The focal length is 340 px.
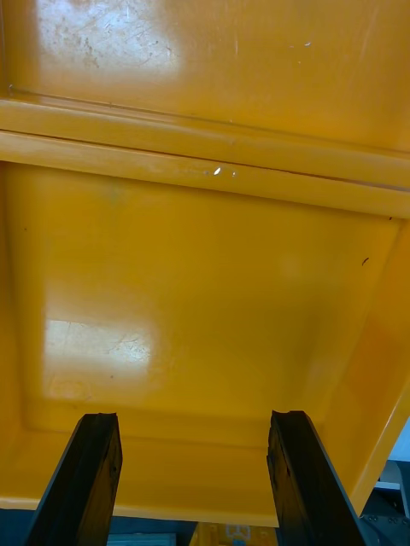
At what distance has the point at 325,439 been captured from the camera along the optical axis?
332mm

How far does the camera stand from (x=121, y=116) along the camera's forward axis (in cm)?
17.0

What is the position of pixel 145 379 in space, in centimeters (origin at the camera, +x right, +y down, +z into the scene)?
(-4.8, 10.7, 31.3)

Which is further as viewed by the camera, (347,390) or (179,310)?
(347,390)

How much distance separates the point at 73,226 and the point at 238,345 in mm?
172

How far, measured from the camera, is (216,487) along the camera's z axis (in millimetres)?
315

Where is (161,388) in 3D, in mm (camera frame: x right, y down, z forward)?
(-33, 118, 318)

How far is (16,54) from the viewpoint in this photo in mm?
213

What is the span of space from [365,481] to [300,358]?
0.110 m

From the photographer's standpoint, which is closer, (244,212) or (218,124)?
(218,124)

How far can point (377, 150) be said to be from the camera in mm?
234

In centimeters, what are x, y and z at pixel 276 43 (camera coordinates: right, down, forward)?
(5.1, -14.2, 21.3)

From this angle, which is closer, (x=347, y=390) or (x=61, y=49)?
(x=61, y=49)

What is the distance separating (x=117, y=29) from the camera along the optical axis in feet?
0.684

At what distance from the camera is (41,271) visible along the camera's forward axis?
10.62 inches

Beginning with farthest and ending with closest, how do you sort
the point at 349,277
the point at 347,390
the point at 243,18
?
the point at 347,390 → the point at 349,277 → the point at 243,18

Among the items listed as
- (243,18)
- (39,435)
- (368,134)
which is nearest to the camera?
(243,18)

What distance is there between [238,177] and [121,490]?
293 millimetres

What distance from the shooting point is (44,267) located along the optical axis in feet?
0.881

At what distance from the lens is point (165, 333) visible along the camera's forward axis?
0.294 m

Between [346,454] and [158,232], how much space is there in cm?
25.8

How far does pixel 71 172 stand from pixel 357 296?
248 mm

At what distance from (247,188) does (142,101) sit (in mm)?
102
